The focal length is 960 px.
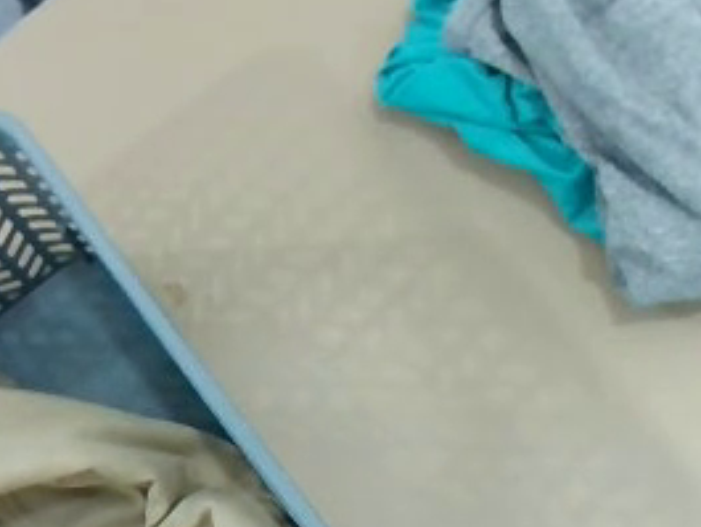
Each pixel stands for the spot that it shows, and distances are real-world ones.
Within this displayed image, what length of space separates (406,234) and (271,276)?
65 mm

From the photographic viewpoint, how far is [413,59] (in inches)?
17.30

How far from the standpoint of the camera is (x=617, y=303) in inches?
16.68

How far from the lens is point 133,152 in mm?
469

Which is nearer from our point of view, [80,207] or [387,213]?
[80,207]

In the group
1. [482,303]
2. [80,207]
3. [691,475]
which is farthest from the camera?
[482,303]

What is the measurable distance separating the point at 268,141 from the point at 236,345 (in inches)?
4.04

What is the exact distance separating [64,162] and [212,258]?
3.82 inches

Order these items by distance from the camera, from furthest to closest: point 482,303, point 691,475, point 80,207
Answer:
point 482,303 → point 691,475 → point 80,207

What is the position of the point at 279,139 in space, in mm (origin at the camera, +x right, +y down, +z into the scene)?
(-34, -61, 465)

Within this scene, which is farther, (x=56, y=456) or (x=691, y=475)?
(x=691, y=475)

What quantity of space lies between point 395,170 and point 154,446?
18.1 cm

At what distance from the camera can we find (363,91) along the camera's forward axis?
18.47 inches

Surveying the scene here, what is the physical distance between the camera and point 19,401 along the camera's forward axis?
1.159ft

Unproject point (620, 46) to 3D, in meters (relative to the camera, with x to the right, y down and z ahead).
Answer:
(0.116, -0.094, 0.396)

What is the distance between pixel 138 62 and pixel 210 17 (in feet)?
0.15

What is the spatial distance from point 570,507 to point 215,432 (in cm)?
15.8

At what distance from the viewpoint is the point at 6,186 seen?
37.5 cm

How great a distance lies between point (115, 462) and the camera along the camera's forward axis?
0.33 metres

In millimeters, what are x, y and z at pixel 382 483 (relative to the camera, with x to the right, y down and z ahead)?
(15, 94, 406)

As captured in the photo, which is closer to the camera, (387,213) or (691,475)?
(691,475)

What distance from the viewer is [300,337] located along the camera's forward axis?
431 mm

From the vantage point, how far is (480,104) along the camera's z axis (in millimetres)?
425
